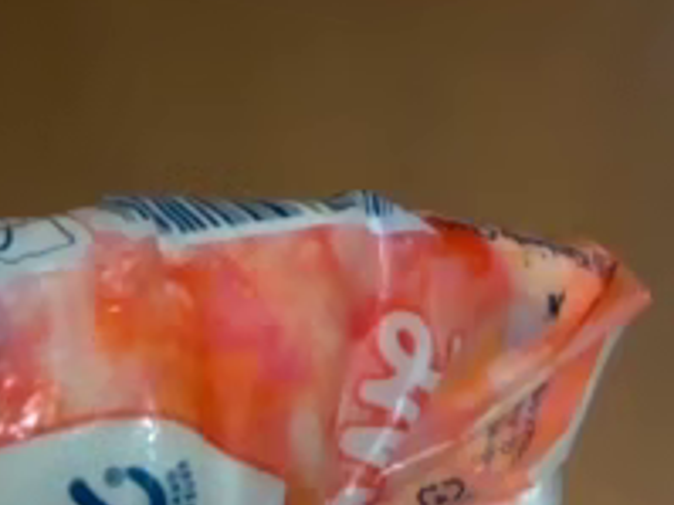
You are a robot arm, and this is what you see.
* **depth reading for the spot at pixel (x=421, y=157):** 0.298 m
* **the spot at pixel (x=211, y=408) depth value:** 0.077 m
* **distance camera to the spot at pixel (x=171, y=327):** 0.077 m
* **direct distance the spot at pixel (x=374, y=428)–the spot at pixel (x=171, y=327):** 0.024 m
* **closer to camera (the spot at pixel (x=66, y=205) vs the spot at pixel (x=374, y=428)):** the spot at pixel (x=374, y=428)
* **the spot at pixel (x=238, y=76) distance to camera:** 0.313 m
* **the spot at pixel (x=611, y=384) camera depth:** 0.283 m
